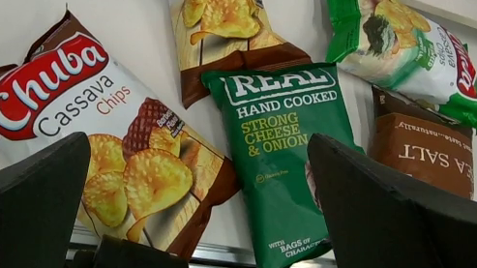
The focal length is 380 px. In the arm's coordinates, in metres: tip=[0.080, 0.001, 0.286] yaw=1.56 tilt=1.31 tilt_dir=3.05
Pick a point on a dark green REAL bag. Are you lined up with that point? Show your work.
Dark green REAL bag: at (273, 110)
Spot straight below the gripper: (133, 208)
Offset right in the image ≈ 0.147 m
Offset up in the image ≈ 0.115 m
Image right, in the arm's axes = (cos(yaw), sin(yaw)) = (cos(1.56), sin(1.56)) = (0.011, 1.000)
Image up, in the arm's axes = (-sin(yaw), cos(yaw)) = (-1.000, 0.011)
Move = offset right × image right + offset up × image up = 0.147 × (0.011, 1.000) + 0.115 × (-1.000, 0.011) = (-0.113, 0.148) m
New position = tip + move = (0.080, 0.001) + (-0.113, 0.148) = (-0.033, 0.149) m
Distance to move = √((-0.113)² + 0.148²) = 0.186 m
Lined up (within 0.02 m)? 0.186 ≥ 0.02, so no
